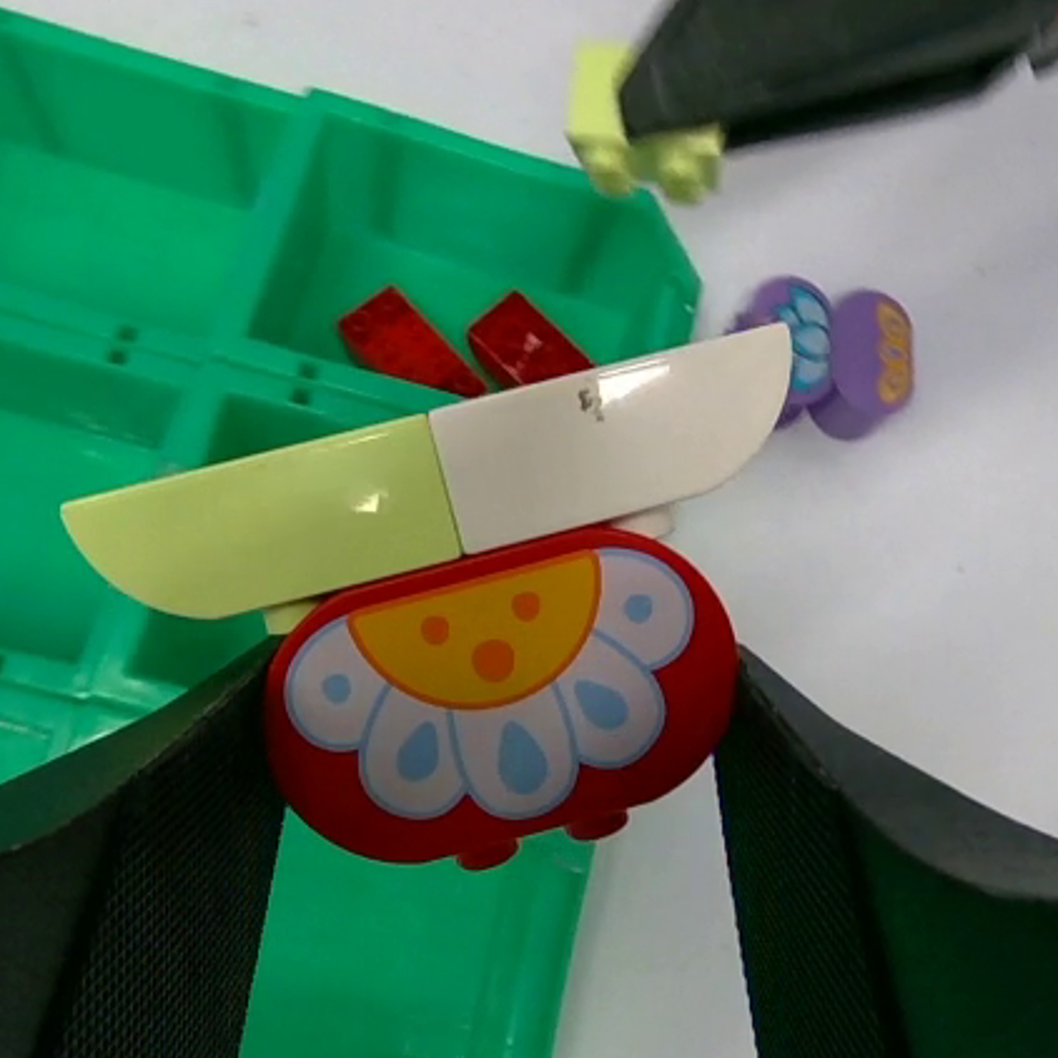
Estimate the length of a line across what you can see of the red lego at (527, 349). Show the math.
Actual span ≈ 3.6 cm
Edges: (496, 381), (553, 324)
Apparent span = sqrt((553 - 496)^2 + (381 - 324)^2) = 81 px
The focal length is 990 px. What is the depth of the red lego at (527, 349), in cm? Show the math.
Distance = focal length * actual span / apparent span = 990 * 3.6 / 81 = 44.0 cm
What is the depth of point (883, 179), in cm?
50.9
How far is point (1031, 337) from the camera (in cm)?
49.6
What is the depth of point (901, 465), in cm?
46.4
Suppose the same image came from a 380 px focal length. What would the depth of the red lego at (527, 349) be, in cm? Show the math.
Distance = focal length * actual span / apparent span = 380 * 3.6 / 81 = 16.9 cm
